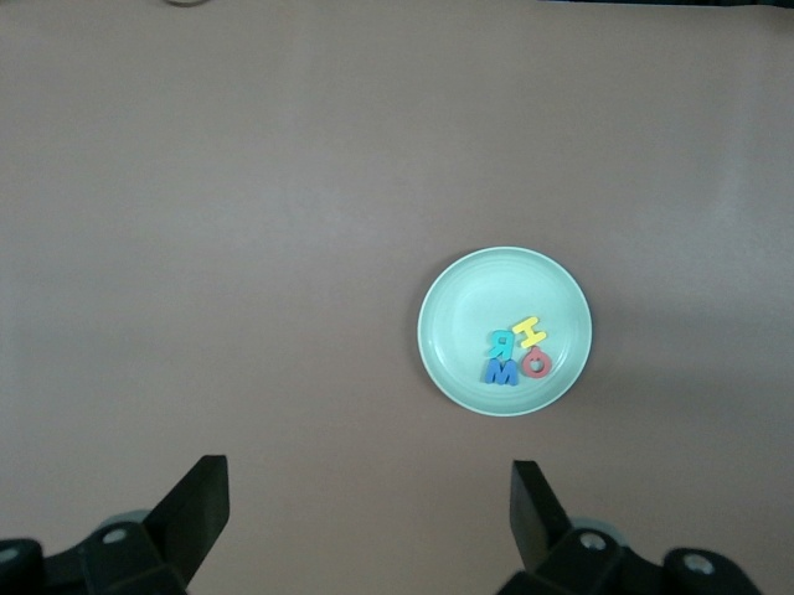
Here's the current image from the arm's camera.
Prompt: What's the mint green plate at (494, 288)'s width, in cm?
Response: That'd be about 20.2 centimetres.

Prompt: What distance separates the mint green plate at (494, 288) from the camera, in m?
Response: Around 0.578 metres.

